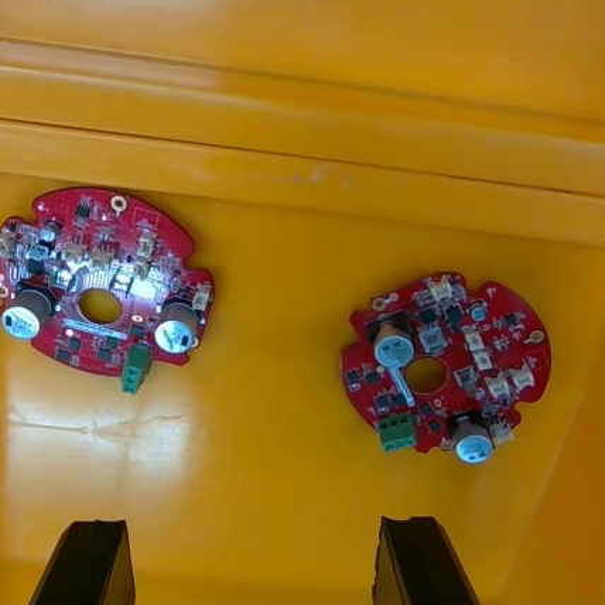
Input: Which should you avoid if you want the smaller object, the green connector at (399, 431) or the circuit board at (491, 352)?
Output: the circuit board
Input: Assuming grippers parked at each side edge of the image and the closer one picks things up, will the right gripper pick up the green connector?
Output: yes
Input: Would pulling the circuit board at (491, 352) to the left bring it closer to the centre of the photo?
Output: yes
